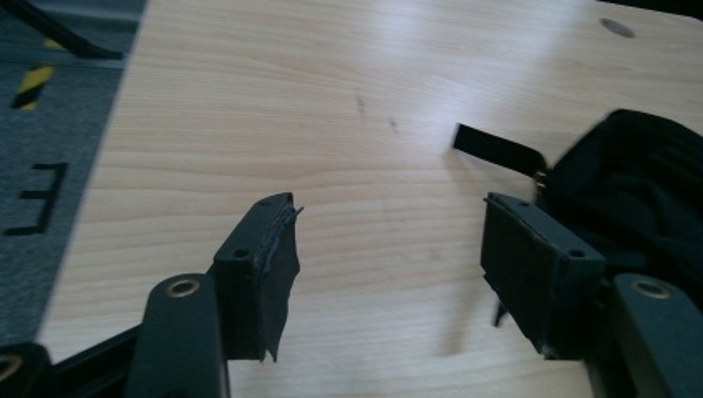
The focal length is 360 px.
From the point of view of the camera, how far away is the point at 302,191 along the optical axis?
0.193 m

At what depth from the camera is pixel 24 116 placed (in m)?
1.039

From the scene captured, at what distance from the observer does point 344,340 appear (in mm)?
150

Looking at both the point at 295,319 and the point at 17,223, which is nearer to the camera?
the point at 295,319

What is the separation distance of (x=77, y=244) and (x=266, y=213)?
113 mm

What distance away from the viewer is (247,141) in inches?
8.10

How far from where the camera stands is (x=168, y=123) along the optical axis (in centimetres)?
20.0

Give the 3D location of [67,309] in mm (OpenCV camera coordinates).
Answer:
(-107, 41, 134)

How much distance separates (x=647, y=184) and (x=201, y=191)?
0.889 feet

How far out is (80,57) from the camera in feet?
4.045

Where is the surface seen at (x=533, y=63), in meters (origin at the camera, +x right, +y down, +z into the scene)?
(0.180, -0.135, 0.355)

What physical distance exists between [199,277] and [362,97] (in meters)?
0.211

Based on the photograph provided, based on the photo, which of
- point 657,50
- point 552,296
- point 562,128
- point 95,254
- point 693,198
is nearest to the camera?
point 552,296

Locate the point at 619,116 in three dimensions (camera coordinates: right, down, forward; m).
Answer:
(0.161, -0.050, 0.215)

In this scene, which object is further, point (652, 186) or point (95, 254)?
point (652, 186)

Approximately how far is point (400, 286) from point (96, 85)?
1.386m

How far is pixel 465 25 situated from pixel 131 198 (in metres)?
0.351

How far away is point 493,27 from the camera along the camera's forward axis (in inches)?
15.24

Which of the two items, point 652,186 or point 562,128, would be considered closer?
point 652,186

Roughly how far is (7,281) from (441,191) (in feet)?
3.248

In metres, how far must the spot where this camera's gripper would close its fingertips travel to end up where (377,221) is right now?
0.082

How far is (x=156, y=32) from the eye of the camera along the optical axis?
0.248 meters

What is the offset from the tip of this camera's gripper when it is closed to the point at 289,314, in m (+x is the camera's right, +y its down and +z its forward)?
(-0.036, 0.046, 0.040)

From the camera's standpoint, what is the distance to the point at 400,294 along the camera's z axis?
0.169 meters

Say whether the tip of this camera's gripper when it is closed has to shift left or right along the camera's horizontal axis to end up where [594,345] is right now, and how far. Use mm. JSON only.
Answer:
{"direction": "right", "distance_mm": 37}

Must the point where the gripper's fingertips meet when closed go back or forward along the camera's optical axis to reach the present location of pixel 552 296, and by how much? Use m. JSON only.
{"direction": "back", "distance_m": 0.040}

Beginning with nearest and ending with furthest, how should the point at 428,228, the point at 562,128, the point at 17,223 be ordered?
the point at 428,228, the point at 562,128, the point at 17,223
